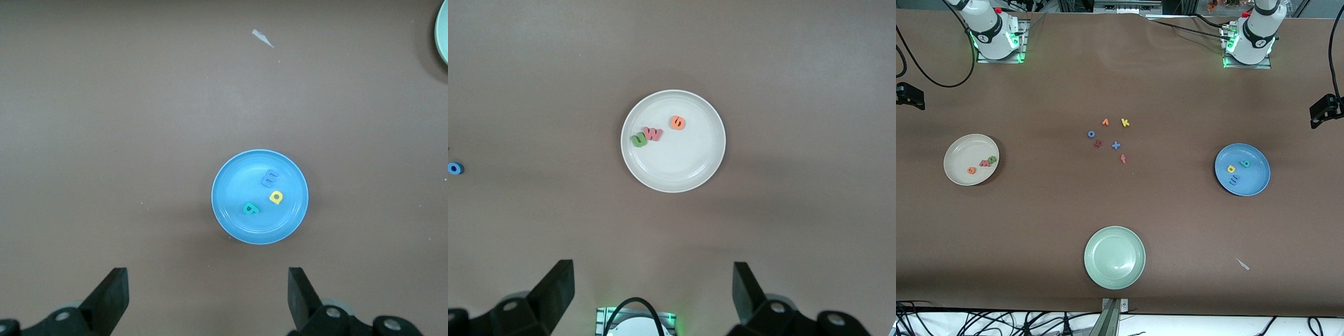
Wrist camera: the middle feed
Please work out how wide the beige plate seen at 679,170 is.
19.9 cm

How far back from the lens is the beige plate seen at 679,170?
55.1 cm

